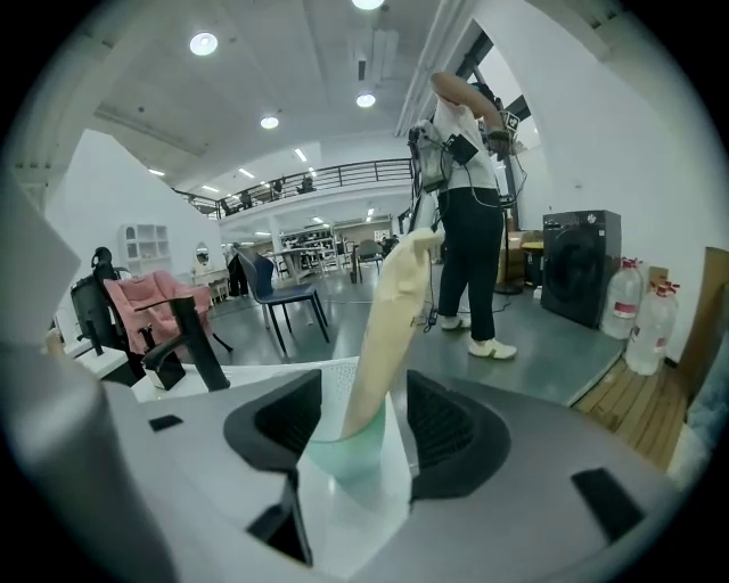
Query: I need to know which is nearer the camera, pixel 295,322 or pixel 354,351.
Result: It's pixel 354,351.
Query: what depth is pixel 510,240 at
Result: The camera is 5.7 ft from pixel 510,240.
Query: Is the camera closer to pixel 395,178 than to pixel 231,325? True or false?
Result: False.
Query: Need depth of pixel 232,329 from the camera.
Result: 5.6 ft, roughly.
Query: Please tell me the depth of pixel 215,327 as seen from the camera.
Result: About 6.0 ft from the camera.
